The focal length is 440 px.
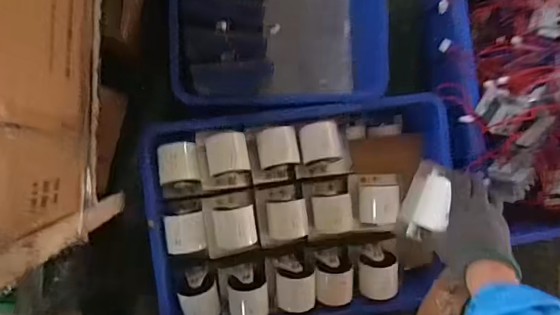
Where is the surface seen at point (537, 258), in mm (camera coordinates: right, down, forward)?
(701, 275, 1187)

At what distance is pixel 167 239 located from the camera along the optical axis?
0.843 metres

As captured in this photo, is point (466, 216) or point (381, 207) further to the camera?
point (381, 207)

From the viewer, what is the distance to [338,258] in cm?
90.2

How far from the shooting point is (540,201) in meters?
0.860

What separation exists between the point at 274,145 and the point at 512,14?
22.58 inches

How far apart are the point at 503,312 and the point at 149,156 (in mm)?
638

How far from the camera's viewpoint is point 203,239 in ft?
2.815

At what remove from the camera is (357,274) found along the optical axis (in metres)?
0.900

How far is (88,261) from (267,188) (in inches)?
17.18

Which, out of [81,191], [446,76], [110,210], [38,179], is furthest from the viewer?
[446,76]

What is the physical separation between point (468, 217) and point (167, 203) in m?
0.550

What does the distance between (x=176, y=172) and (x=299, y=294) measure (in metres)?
0.342

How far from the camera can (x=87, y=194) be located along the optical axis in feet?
2.042

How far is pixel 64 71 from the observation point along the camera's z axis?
0.513 m

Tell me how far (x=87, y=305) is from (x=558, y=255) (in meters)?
1.179

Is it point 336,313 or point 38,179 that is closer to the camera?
point 38,179

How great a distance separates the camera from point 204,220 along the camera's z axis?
865 mm

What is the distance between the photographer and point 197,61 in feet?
2.627

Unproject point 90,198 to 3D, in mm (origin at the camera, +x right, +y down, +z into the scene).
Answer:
(-274, 58, 630)

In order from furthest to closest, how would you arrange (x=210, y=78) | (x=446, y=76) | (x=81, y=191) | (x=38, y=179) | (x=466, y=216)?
(x=446, y=76), (x=210, y=78), (x=81, y=191), (x=466, y=216), (x=38, y=179)

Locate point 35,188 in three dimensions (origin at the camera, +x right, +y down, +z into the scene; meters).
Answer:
(-0.265, 0.034, 0.473)

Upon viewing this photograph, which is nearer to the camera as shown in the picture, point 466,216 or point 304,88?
point 466,216
